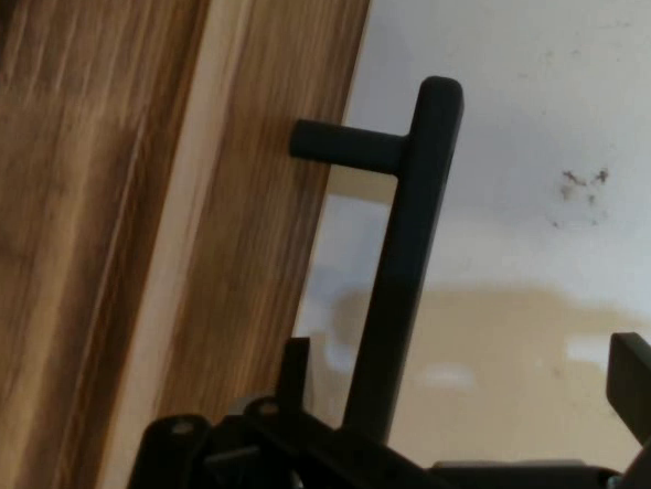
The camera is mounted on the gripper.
Find the real distance, not the image one, between the handle seen at (x=407, y=270) and point (x=502, y=45). Measure in millimetres. -> 129
Identify whichever of the handle seen at (x=407, y=270) and point (x=59, y=136) lies farther from the camera. -> handle seen at (x=407, y=270)
How far is point (x=544, y=120) from where the picture was taken? Measure in millimetres. -> 282
